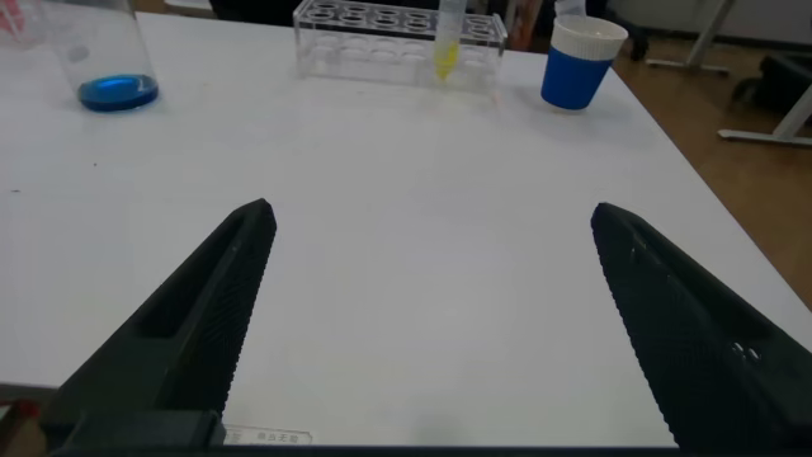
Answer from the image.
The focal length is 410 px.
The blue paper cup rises 3.7 inches from the work surface.
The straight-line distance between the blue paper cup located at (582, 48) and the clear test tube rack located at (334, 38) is 13.1 inches.
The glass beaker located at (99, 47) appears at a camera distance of 14.6 inches.
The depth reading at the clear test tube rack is 22.8 inches.
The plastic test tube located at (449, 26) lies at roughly 18.0 inches from the camera.
